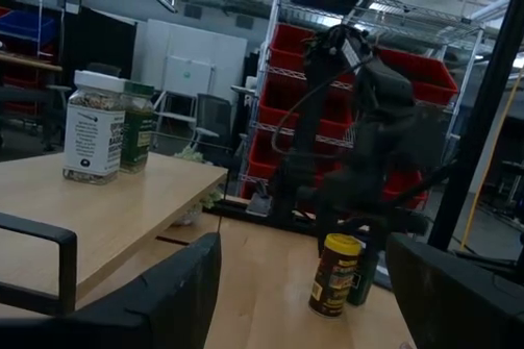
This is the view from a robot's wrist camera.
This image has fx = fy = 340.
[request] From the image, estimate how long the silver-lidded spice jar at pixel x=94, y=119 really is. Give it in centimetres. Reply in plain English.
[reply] 10.6cm or so.
